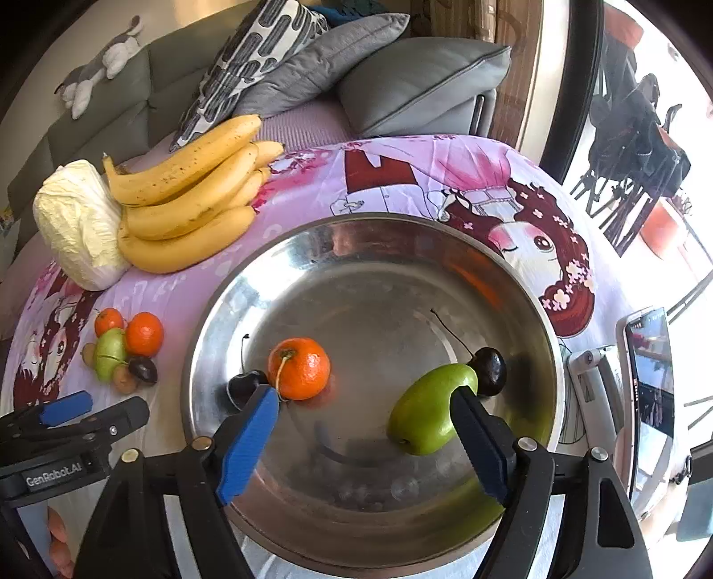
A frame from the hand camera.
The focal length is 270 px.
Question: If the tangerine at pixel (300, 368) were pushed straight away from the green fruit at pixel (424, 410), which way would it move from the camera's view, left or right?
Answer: left

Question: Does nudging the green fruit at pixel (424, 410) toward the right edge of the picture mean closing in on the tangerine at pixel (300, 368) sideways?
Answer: no

